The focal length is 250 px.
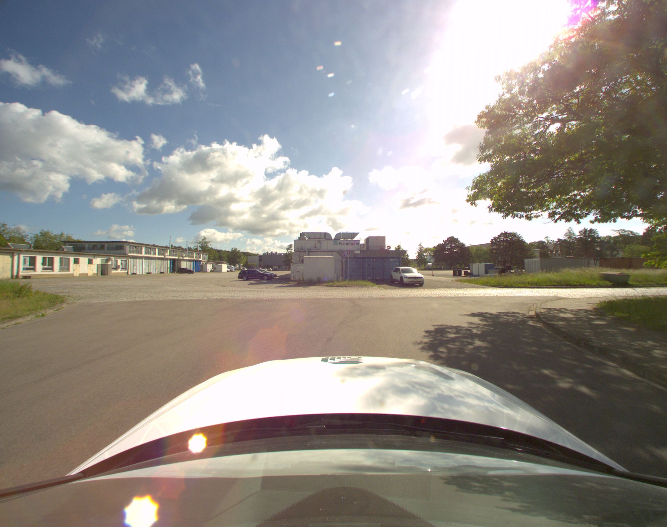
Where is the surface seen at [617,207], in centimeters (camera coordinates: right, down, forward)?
(789, -151, 703)

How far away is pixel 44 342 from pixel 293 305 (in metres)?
6.48

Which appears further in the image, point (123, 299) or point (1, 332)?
point (123, 299)

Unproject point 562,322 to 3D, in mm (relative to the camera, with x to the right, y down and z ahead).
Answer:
(5827, 1535, 6470)

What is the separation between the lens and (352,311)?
841 centimetres

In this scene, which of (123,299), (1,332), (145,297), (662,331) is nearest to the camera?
(662,331)

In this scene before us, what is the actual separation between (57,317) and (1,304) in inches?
190

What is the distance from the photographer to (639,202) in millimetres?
5811

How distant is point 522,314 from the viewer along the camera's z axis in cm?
831

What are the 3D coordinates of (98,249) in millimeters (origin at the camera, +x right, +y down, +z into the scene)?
(-52537, -2739, 54630)

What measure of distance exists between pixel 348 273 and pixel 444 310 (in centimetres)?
1750

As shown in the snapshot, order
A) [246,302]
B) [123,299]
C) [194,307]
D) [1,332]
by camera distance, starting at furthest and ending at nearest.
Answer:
[123,299]
[246,302]
[194,307]
[1,332]

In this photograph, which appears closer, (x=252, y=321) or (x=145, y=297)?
(x=252, y=321)

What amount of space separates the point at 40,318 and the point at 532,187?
56.3ft

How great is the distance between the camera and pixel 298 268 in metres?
26.0

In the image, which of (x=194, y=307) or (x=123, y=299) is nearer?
(x=194, y=307)

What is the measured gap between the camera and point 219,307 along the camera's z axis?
9736 millimetres

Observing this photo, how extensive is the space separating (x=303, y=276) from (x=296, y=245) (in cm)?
782

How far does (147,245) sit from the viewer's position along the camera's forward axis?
60457 millimetres

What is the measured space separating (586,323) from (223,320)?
960cm

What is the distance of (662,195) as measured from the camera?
534 centimetres

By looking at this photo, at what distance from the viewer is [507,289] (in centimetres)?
1736

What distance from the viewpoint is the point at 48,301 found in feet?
37.9
